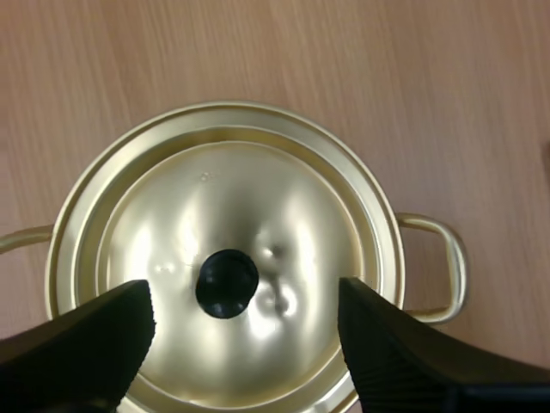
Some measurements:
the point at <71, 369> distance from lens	3 inches
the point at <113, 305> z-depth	4 inches
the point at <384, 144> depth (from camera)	10 inches
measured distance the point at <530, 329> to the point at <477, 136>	6 inches
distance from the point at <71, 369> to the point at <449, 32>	12 inches
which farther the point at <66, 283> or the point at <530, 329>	the point at <530, 329>
